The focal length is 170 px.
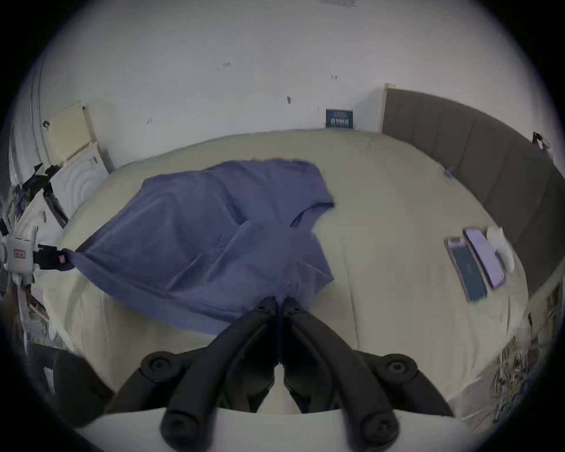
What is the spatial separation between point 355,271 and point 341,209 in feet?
0.445

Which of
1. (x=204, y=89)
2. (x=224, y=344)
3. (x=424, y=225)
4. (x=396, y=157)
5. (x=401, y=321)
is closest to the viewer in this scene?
(x=224, y=344)

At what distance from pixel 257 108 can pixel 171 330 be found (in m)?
1.053

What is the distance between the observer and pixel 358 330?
6.29 inches

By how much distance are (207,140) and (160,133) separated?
1.285 feet

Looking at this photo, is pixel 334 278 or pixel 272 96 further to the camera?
pixel 272 96

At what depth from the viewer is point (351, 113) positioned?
82.2cm

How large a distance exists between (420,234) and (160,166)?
1023mm

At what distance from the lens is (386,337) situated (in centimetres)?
14.5

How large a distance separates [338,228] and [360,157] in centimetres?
35.1

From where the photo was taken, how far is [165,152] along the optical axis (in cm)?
90.5

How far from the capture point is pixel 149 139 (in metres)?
0.856

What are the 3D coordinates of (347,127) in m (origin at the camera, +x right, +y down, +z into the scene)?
(0.408, -0.620, 0.883)

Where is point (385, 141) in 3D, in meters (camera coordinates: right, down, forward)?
(0.476, -0.396, 0.616)

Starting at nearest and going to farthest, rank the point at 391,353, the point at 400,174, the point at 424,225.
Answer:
the point at 391,353
the point at 424,225
the point at 400,174

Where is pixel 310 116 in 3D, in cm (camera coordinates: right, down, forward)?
(16.4, -65.8, 85.1)

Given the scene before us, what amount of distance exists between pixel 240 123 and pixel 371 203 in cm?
90.9

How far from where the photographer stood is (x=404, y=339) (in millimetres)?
136

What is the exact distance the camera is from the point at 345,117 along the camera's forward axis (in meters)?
0.843

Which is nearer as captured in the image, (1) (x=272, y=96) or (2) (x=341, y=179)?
(2) (x=341, y=179)

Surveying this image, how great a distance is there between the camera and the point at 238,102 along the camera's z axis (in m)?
0.779

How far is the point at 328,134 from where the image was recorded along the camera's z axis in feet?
2.424
